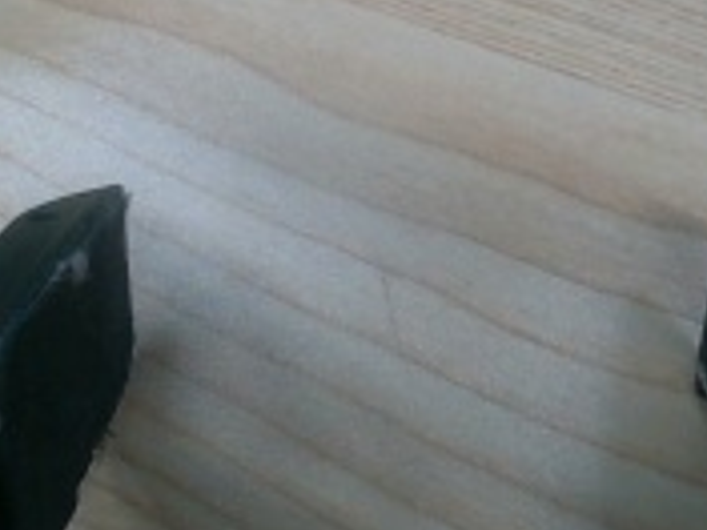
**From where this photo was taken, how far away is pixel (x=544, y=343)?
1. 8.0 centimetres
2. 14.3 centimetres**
2.

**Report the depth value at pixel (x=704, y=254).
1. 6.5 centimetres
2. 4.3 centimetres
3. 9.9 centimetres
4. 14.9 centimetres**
4.

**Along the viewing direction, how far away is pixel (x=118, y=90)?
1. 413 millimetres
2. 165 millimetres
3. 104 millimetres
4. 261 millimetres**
2.

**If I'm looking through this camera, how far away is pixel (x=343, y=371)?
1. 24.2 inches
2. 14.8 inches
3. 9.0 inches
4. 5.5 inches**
4.

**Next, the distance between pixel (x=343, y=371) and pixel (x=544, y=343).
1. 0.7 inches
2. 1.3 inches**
2.

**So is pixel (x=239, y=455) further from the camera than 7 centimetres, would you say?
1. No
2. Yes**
2.

